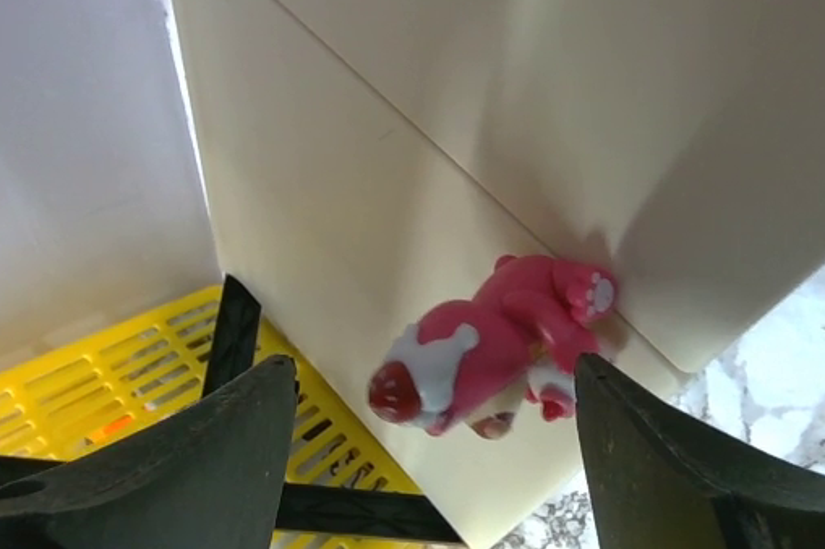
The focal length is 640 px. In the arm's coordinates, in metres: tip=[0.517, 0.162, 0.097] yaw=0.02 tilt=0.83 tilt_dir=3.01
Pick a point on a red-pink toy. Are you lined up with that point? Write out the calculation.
Red-pink toy: at (522, 332)
Going straight down, the gripper lands at: (433, 370)
Offset right in the picture ≈ 0.008 m
Offset up in the picture ≈ 0.003 m
Picture right, in the arm's axes = (cos(yaw), sin(yaw)) = (cos(0.02), sin(0.02)) = (1.000, 0.020)
Picture up, in the arm's axes = (-sin(yaw), cos(yaw)) = (-0.020, 1.000)
Move = offset right * picture right + offset up * picture up = 0.008 * (1.000, 0.020) + 0.003 * (-0.020, 1.000) = (0.008, 0.003) m
Target = tip + move = (0.517, 0.162) + (0.008, 0.003) = (0.525, 0.165) m
Distance to move = sqrt(0.008^2 + 0.003^2) = 0.009 m
Lined up (within 0.02 m)? 0.009 < 0.02, so yes
